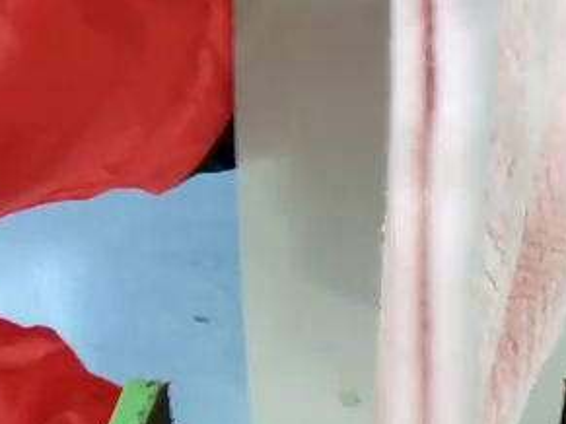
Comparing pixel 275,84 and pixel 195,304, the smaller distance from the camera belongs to pixel 275,84.
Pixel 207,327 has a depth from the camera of 180.9 cm.
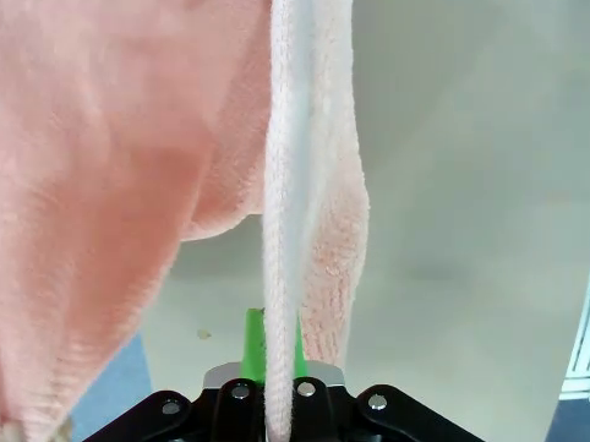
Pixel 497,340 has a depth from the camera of 50.4 cm.
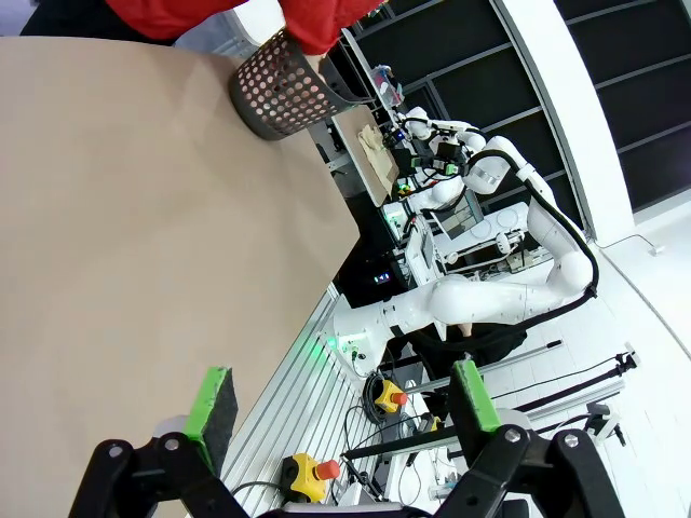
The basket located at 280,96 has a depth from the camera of 74.7 cm.
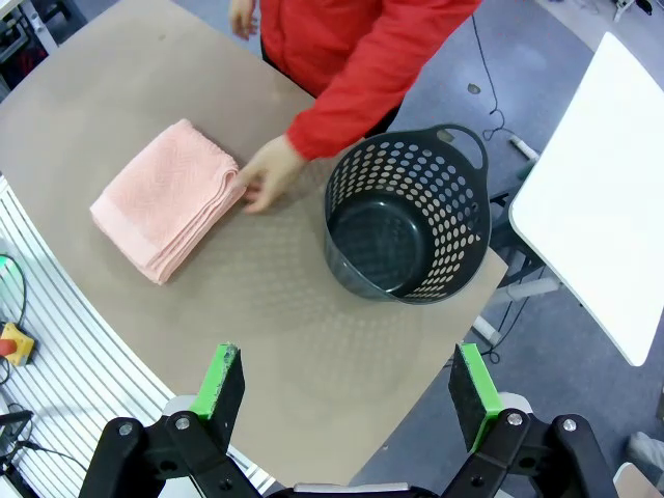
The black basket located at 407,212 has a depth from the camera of 69.8 cm.
